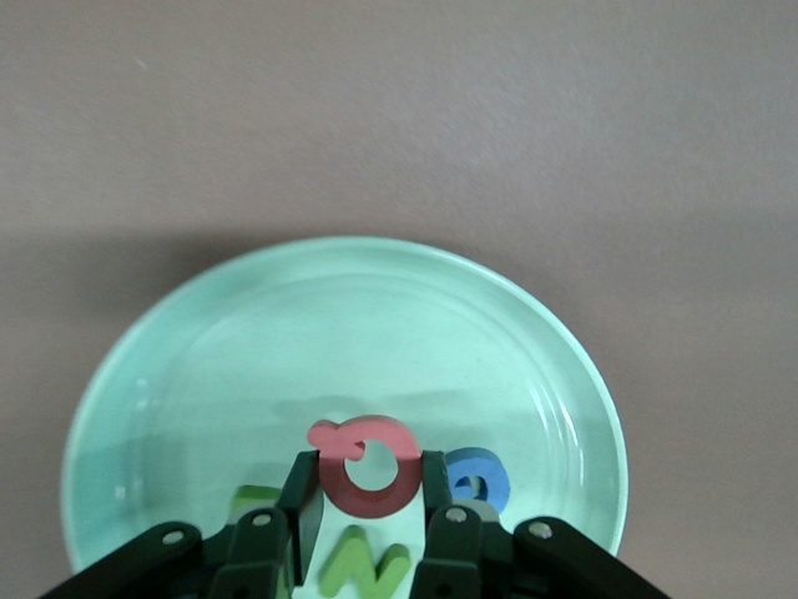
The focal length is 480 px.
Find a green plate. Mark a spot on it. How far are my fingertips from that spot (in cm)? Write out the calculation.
Where the fingertips would meet: pixel (370, 477), depth ≈ 16.4 cm
Green plate: pixel (297, 333), depth ≈ 17.7 cm
Ahead = object depth − fingertip depth = 17.7 − 16.4 = 1.3 cm
Right of the fingertips ≈ -2.7 cm
Down from the fingertips ≈ -4.8 cm
Straight-line distance = √(ahead² + right² + down²) = √(1.3² + (-2.7)² + (-4.8)²) = 5.7 cm
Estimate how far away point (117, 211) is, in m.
0.169
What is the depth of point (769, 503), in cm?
20.7
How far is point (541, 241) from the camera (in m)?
0.180
